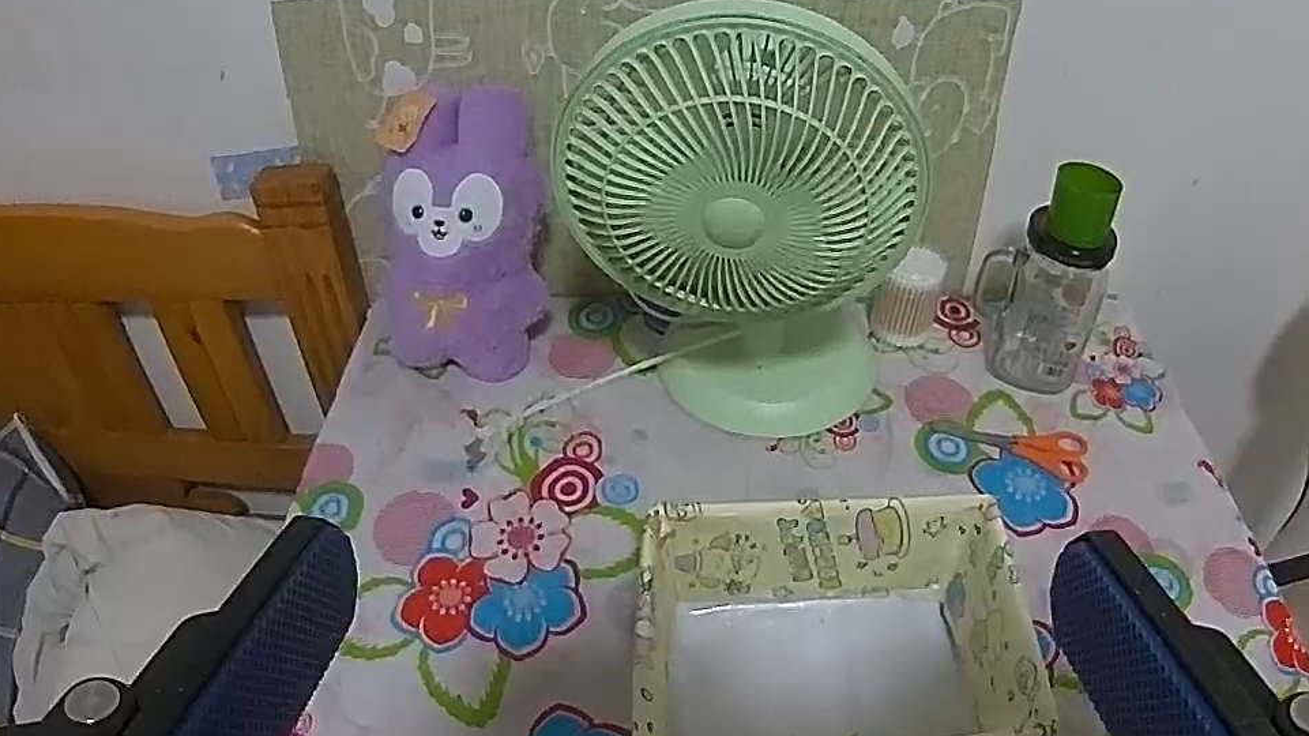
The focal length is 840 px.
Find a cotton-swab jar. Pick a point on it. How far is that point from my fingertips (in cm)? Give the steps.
Where the fingertips would meet: pixel (697, 502), depth ≈ 13.1 cm
Cotton-swab jar: pixel (914, 299), depth ≈ 66.9 cm
Ahead = object depth - fingertip depth = 66.9 - 13.1 = 53.8 cm
Right of the fingertips ≈ 17.6 cm
Down from the fingertips ≈ -2.3 cm
Distance = √(ahead² + right² + down²) = √(53.8² + 17.6² + (-2.3)²) = 56.7 cm
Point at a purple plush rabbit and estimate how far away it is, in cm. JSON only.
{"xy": [456, 236], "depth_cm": 60.4}
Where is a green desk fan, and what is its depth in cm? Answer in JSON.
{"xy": [744, 218], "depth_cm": 45.2}
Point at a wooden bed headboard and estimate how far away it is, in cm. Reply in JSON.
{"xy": [51, 314], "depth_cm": 69.4}
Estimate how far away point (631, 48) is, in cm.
42.3
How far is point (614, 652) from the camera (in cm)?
46.6
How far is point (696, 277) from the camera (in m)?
0.491
